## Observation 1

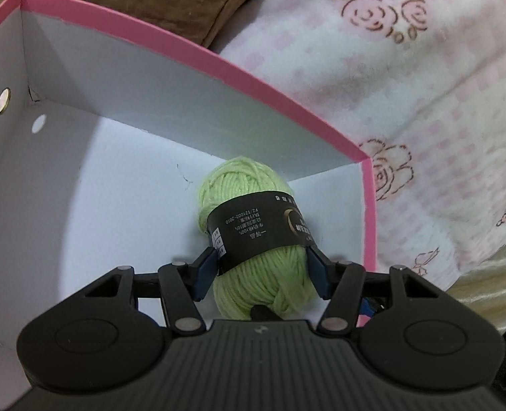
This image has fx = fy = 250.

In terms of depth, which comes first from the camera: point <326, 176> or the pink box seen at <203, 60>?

pink box seen at <203, 60>

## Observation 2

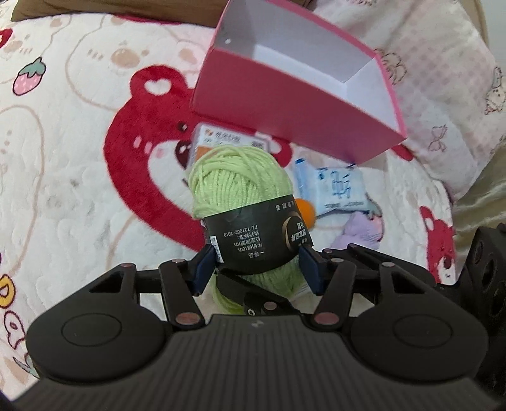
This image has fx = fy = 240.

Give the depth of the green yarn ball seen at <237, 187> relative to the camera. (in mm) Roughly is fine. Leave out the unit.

145

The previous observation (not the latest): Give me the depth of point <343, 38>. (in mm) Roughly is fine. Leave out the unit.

133

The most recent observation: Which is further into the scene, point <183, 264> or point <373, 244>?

point <373, 244>

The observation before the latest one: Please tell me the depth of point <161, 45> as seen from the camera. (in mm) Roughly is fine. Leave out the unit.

99

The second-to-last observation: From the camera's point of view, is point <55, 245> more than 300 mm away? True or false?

False

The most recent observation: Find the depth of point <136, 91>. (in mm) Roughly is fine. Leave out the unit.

255

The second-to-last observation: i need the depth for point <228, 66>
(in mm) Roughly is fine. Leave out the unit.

115

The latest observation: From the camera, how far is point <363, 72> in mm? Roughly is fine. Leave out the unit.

379

